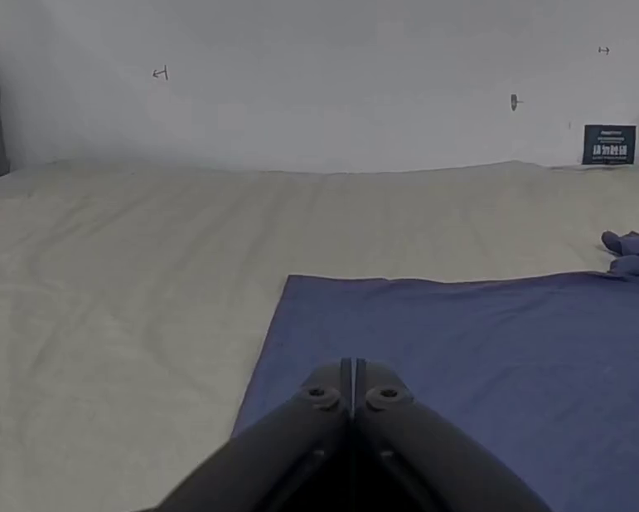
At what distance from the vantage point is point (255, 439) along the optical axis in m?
0.086

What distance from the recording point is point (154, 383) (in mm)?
443

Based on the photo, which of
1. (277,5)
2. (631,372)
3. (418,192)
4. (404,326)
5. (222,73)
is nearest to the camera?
(631,372)

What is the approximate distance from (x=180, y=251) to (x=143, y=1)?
84.2 centimetres

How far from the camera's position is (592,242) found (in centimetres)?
68.7

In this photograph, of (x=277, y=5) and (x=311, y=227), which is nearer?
(x=311, y=227)

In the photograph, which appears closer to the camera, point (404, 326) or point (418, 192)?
point (404, 326)

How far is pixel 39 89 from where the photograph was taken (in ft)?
4.113

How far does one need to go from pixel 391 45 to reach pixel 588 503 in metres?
1.099

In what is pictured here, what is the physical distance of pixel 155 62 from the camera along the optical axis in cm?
118.8

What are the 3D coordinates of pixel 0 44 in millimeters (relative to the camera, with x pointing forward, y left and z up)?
(1205, 1068, 627)

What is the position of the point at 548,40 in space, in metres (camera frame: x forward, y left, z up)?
(1.054, -0.612, 0.555)

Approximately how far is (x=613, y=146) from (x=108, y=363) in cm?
133.1

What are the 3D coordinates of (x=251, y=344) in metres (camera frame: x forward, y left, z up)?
(0.502, 0.073, -0.096)

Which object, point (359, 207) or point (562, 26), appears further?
point (562, 26)

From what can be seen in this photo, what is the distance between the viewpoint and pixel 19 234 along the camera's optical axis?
0.755 m

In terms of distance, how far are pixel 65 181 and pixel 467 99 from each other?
1072mm

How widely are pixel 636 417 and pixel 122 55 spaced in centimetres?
139.1

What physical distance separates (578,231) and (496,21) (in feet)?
2.146

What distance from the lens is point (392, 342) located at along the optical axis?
49.7 cm

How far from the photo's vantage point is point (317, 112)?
1.201 meters

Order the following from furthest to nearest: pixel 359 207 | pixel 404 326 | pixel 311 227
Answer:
pixel 359 207 → pixel 311 227 → pixel 404 326

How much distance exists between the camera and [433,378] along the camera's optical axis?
17.33 inches
